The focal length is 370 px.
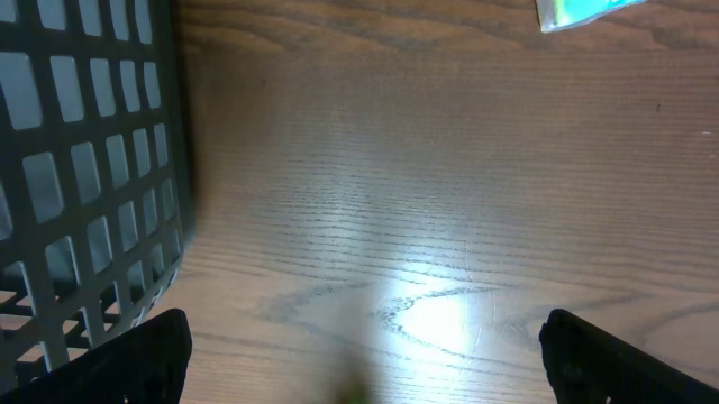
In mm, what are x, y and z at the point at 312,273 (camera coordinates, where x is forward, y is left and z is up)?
(306, 42, -59)

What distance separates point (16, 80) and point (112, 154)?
0.057m

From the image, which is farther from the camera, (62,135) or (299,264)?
(299,264)

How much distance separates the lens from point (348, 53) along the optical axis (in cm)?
24.9

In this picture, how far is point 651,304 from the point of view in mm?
287

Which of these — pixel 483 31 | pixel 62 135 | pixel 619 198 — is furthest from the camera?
pixel 619 198

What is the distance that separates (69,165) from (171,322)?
10.7cm

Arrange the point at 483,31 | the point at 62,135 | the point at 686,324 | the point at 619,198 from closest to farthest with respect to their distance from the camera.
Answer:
the point at 62,135
the point at 483,31
the point at 619,198
the point at 686,324

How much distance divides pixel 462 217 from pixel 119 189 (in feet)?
0.728

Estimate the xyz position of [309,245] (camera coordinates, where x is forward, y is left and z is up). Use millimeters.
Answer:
(298, 43, -34)

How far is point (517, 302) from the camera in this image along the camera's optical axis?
29.7cm

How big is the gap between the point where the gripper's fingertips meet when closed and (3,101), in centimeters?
13.9

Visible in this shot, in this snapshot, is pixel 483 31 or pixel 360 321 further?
pixel 360 321

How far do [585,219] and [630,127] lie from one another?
0.231 feet

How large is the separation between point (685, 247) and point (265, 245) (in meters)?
0.324

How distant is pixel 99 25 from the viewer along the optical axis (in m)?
0.167

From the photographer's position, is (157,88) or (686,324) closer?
(157,88)

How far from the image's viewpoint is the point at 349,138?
26.8cm

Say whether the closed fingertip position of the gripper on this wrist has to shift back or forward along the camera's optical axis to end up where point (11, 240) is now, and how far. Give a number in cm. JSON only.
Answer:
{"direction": "forward", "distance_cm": 3.0}

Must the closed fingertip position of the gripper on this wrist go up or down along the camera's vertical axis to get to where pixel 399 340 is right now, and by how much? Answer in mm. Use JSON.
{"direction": "down", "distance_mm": 87}

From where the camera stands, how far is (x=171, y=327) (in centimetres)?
8.8

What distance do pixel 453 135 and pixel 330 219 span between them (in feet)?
0.369

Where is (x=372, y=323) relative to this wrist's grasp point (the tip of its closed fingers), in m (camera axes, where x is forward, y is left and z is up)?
(0.221, -0.009, -0.071)

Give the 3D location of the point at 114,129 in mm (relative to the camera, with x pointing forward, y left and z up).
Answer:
(178, 123, 36)

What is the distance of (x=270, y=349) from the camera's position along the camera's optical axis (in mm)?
336

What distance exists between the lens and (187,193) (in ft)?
0.914

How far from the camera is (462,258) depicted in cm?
28.9
